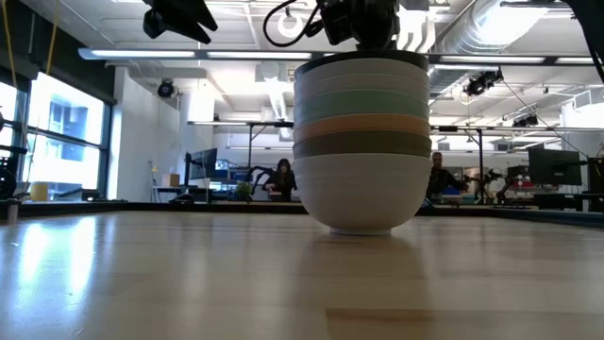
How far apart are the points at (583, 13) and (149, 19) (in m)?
0.626
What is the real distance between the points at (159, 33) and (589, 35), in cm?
64.4
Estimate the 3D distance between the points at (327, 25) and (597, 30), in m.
0.358
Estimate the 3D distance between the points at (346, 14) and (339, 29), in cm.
2.7
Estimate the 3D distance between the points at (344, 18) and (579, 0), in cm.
31.3
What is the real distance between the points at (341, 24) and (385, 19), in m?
0.083
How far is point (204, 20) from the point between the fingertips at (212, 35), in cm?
3.3
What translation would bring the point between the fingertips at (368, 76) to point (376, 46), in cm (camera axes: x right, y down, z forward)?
0.9, -4.0, -0.5
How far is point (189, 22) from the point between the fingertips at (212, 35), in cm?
4.5
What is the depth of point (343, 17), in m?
0.461
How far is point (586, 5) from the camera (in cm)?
40.7
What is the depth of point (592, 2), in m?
0.398
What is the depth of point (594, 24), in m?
0.407
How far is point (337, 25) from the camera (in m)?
0.472
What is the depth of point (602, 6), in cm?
39.1
